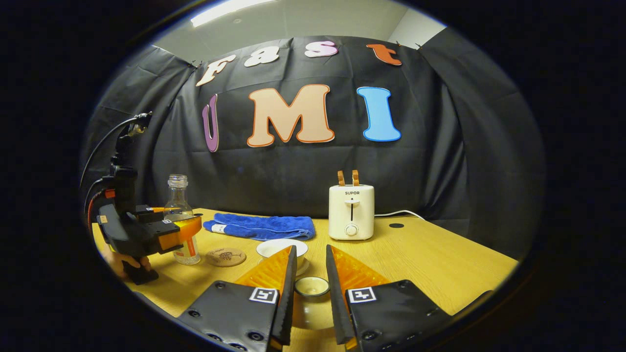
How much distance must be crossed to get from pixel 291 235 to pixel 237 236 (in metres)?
0.165

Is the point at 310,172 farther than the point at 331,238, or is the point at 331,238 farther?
the point at 310,172

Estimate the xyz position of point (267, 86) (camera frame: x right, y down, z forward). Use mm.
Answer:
(-221, -510, 596)

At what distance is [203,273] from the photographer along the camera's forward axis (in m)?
0.184

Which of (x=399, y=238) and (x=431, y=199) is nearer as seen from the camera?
(x=399, y=238)

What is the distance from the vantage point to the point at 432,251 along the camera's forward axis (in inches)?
9.66

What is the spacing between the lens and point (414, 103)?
531 mm

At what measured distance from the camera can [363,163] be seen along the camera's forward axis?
591 millimetres

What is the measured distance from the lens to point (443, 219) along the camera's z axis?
0.525m

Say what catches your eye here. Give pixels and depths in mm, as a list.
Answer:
- folded blue towel [261, 226]: 450 mm
- round coaster [225, 257]: 263 mm
- small teacup lid [311, 287]: 90 mm
- wooden table [430, 263]: 200 mm
- white toaster [351, 211]: 382 mm

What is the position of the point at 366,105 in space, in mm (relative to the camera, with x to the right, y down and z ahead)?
(228, -366, 574)

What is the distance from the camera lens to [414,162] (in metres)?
0.543

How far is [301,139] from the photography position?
0.602 meters

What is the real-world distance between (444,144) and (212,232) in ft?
3.225

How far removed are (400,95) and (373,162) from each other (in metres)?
0.413

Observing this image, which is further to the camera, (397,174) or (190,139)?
(190,139)

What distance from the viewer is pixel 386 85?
55.6 centimetres

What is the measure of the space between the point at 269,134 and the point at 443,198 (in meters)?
0.831
